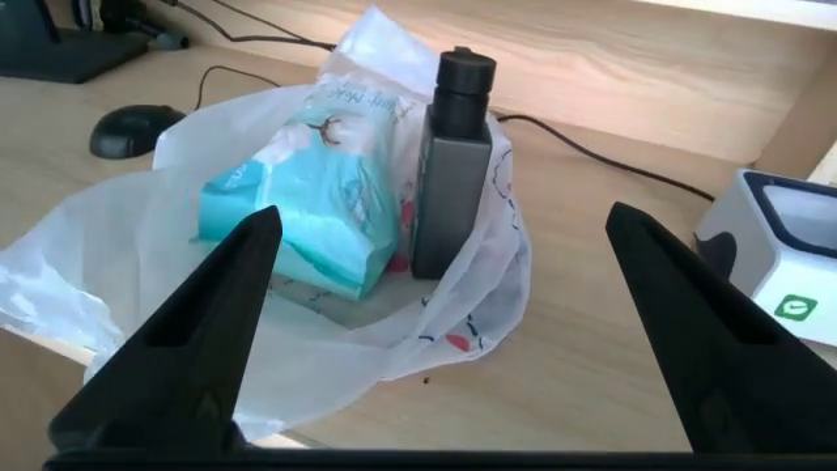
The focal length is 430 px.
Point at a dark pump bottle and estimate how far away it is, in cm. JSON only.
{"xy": [453, 162], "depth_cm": 22.6}
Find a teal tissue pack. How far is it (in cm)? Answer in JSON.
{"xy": [307, 208], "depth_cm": 22.4}
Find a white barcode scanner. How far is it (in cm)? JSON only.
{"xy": [774, 275], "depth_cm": 26.7}
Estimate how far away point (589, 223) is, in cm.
36.8
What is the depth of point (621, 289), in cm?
30.3
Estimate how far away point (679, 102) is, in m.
0.525
